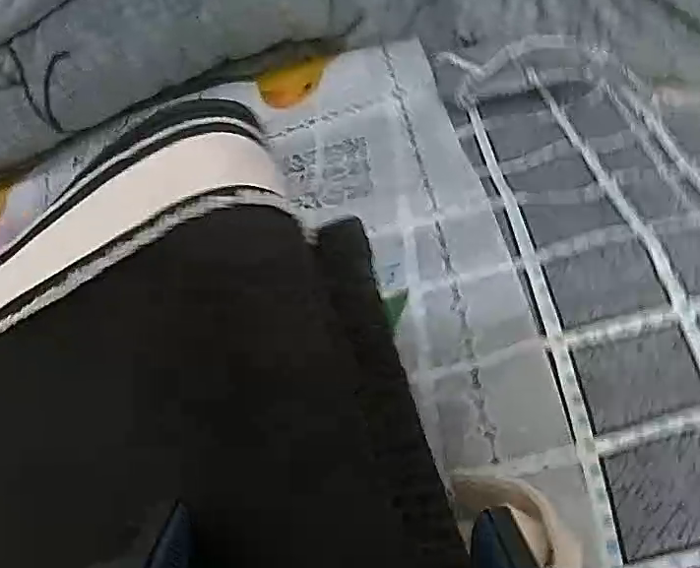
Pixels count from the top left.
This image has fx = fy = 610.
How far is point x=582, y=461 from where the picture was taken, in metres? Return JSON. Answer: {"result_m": 0.139}
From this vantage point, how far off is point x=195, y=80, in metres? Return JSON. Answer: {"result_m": 0.355}
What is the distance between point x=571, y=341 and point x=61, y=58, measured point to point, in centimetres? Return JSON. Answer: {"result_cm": 32.9}
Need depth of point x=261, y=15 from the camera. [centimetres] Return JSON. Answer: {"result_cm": 32.2}
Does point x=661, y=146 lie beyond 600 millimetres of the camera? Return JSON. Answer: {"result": false}
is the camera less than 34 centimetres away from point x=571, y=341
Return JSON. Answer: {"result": true}
